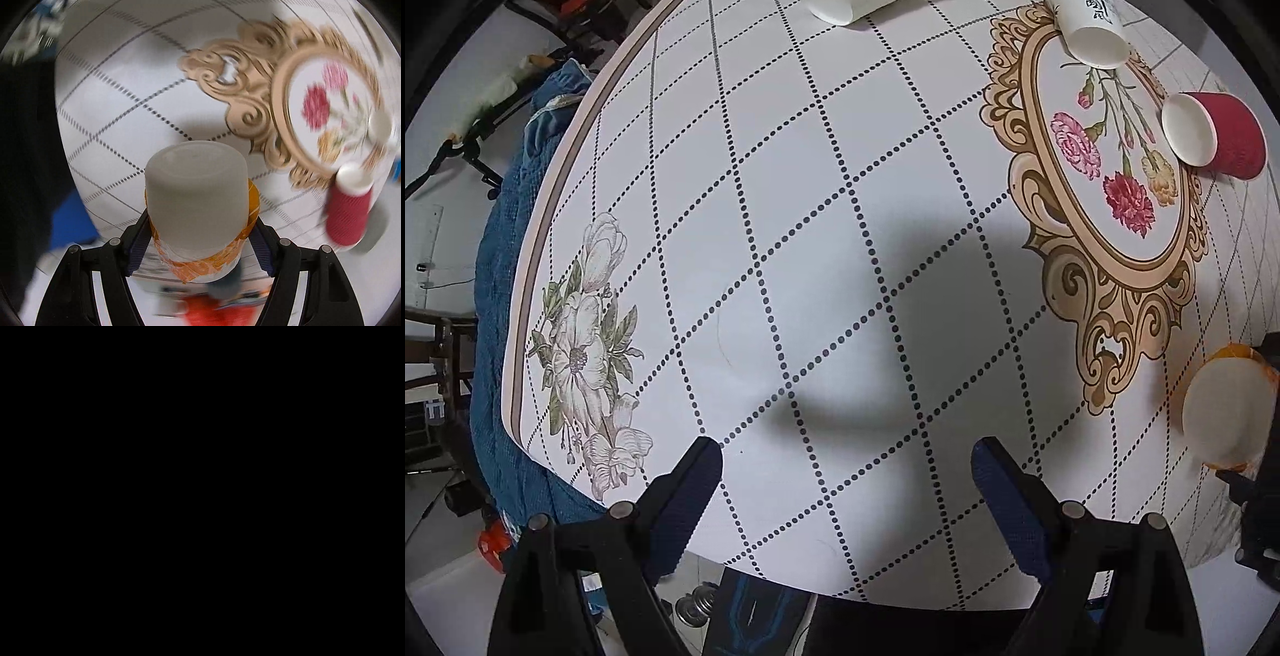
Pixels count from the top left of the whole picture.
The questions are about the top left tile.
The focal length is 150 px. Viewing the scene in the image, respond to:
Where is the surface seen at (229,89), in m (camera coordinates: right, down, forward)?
(0.028, -0.076, 0.129)

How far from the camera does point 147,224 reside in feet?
0.302

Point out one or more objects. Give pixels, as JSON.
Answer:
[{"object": "orange band", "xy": [253, 202]}]

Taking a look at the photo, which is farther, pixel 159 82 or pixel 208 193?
pixel 159 82

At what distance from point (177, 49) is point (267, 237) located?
0.521 ft

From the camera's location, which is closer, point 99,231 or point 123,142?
point 123,142

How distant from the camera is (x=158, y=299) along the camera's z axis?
1.742 feet

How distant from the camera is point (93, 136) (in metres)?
0.148

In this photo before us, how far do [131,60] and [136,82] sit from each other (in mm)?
25

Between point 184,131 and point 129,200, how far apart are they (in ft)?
0.447

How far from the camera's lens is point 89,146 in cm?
15.5

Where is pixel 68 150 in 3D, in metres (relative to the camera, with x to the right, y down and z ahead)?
(-0.179, -0.027, 0.154)

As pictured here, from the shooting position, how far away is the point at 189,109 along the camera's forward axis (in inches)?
5.48

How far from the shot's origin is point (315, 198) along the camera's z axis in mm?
207

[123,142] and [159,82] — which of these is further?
[123,142]

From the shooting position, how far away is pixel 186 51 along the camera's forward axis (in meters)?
0.108

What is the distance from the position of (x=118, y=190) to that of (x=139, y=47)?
0.603ft

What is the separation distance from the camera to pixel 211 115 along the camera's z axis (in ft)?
0.469
